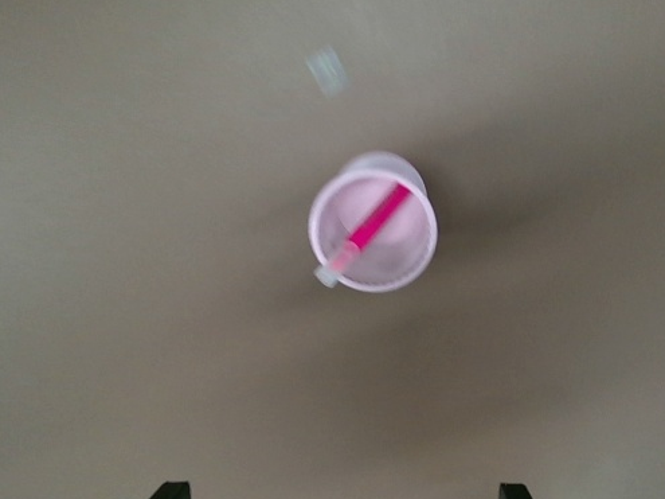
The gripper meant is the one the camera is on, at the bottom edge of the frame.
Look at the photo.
The camera's distance to the cup located at (406, 253) comes out to 16.7 inches.
Measured from the fingertips, the marker located at (374, 223) is 10.5 inches away.
Lining the jaws up with the cup located at (406, 253) requires a translation of 1.2 inches to the right and 2.9 inches up.
